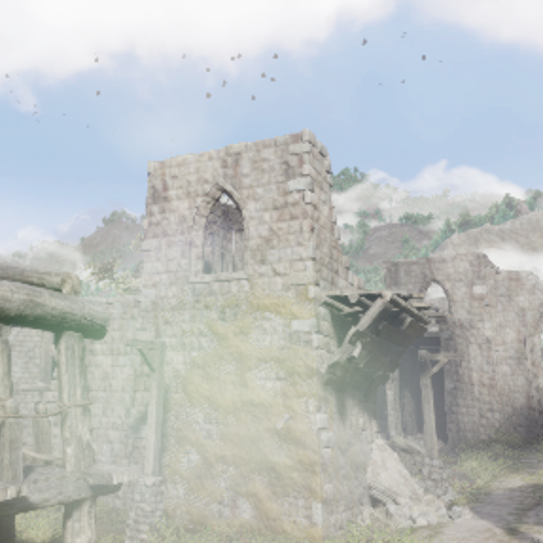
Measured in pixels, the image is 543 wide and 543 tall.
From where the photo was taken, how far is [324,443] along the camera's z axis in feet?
56.6

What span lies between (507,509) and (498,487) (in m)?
3.84

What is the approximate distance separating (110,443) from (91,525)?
44.5 feet

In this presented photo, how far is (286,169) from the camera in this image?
1886cm

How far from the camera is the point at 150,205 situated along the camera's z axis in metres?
20.7

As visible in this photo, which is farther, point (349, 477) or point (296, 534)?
point (349, 477)

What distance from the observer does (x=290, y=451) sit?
17.2m

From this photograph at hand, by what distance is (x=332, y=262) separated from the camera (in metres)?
19.7

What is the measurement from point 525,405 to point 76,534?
3426cm

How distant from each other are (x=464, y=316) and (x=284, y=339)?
24.5m

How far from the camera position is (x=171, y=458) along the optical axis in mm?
18470

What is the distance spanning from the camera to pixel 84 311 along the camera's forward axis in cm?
873

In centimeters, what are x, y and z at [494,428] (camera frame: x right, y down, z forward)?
(1195, 843, 3802)

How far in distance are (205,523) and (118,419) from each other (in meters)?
5.10

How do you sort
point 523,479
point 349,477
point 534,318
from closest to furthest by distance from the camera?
point 349,477 → point 523,479 → point 534,318

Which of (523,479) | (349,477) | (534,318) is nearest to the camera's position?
(349,477)

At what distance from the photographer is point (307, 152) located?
18.7 meters

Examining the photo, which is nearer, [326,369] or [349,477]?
[326,369]

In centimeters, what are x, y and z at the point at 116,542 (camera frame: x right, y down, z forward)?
(-434, 722, 1702)

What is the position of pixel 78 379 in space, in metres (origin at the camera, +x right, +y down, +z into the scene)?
(-2.74, 1.49, 8.40)

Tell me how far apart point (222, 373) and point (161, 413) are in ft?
7.11

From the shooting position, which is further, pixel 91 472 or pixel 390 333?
pixel 390 333

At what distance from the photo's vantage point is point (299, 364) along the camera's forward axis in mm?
17487
